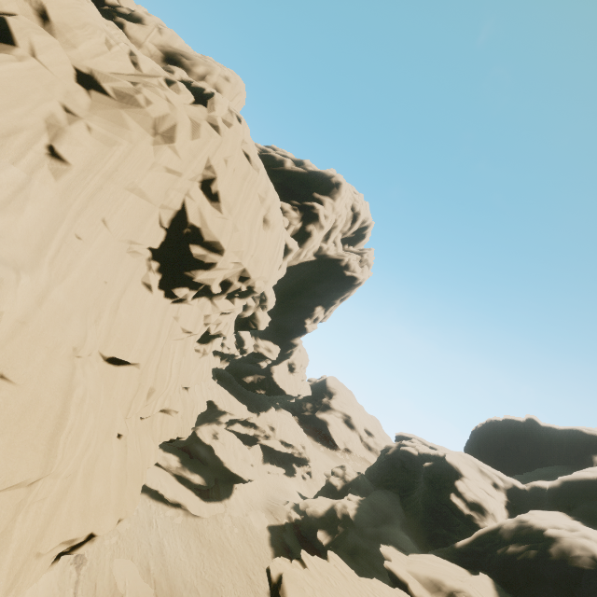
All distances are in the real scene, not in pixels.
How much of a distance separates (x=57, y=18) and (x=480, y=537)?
47.4 m

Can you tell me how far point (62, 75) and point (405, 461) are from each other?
183ft

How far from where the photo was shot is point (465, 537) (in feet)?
108

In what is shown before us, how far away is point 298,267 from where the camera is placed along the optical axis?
141ft

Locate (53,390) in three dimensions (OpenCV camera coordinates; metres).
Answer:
(-5.47, 2.05, 6.67)

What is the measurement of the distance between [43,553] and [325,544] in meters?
33.6

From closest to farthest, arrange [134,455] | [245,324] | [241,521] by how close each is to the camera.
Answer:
[134,455] < [245,324] < [241,521]

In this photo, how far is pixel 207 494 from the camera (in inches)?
1384

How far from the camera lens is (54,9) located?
41.8ft

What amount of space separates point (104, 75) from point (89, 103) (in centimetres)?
259

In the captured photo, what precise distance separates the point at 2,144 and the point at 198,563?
34.7 metres

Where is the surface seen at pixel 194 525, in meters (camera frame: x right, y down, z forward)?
(-10.80, 23.58, 30.98)

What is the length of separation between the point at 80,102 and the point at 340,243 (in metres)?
38.8

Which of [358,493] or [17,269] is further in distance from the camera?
[358,493]

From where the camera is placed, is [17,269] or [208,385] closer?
[17,269]

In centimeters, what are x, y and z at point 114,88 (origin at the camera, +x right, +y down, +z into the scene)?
(-794, -906, 1286)

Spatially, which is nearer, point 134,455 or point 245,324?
point 134,455

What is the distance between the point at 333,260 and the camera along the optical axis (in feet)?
147

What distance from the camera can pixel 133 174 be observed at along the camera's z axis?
11672 mm

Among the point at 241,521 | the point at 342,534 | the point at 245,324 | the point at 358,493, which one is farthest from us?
the point at 358,493

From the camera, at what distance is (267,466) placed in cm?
5125

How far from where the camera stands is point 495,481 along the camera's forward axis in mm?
37281

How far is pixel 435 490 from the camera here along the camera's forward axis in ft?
117
